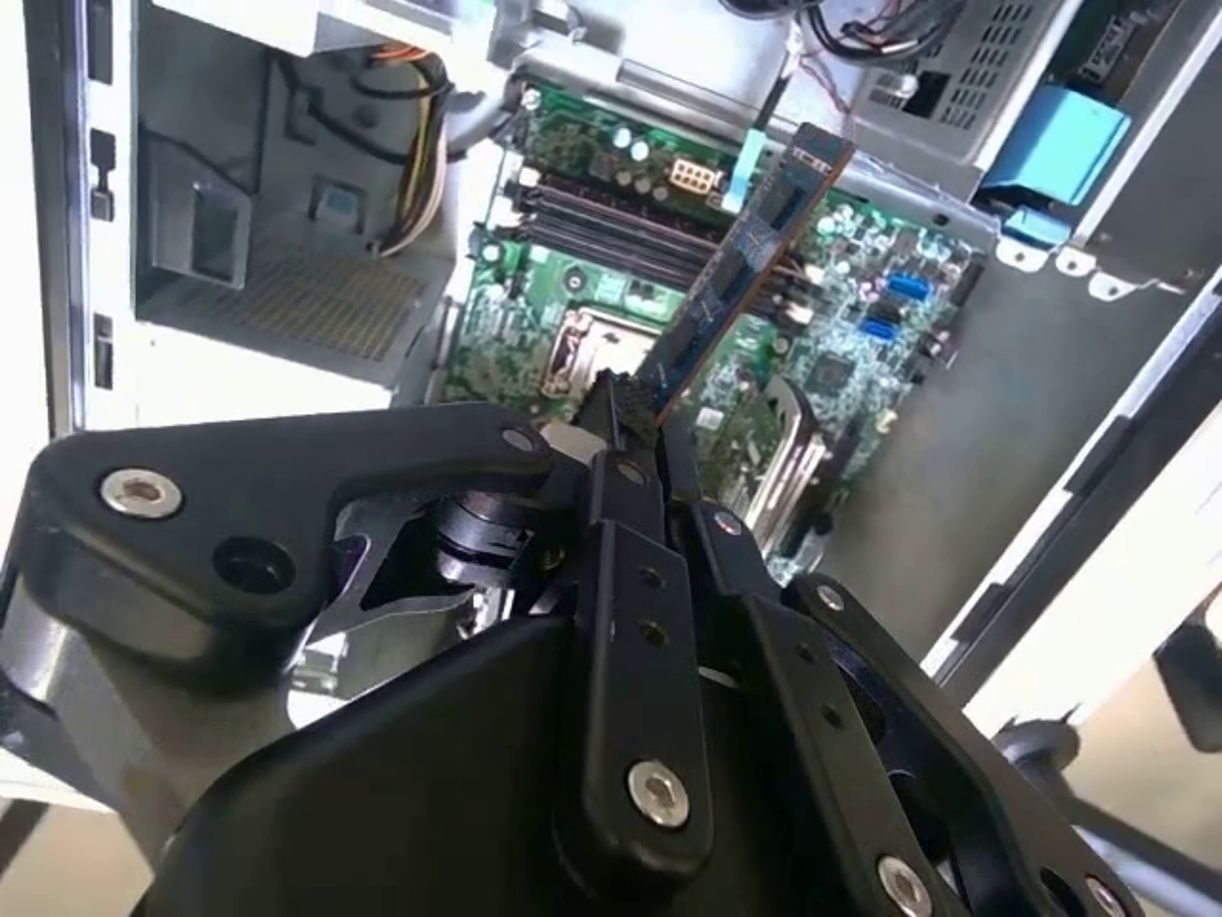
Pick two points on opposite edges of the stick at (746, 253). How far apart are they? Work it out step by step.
Physical size ≈ 5.9 cm
Endpoints: (649, 395), (830, 134)
Size in pixels = √((830 - 649)² + (395 - 134)²) = 318 px
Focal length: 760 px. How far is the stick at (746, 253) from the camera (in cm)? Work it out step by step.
Distance from the camera = focal length × physical size / size in pixels = 760 × 5.9 / 318 = 14.1 cm
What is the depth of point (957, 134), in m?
0.25
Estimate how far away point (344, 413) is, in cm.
9.3
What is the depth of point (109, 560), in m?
0.06
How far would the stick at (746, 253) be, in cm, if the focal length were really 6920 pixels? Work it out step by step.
Distance from the camera = focal length × physical size / size in pixels = 6920 × 5.9 / 318 = 128.4 cm
